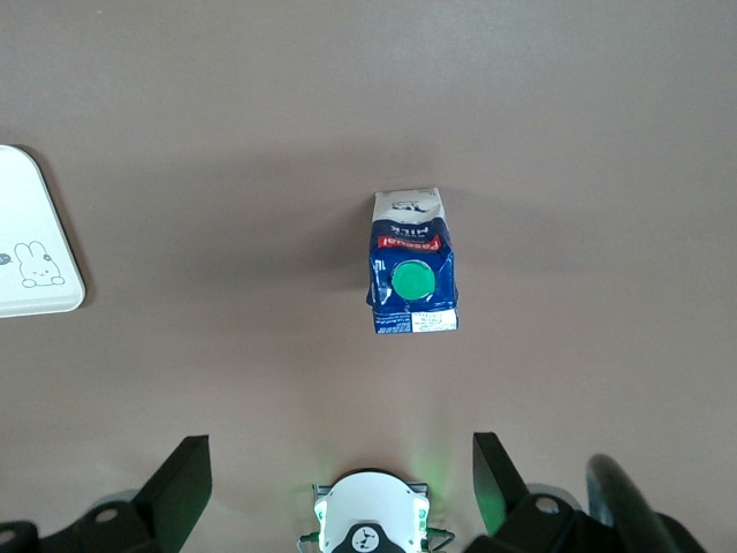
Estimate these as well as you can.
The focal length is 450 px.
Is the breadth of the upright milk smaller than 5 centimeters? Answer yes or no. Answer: no
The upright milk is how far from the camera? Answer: 36.6 centimeters
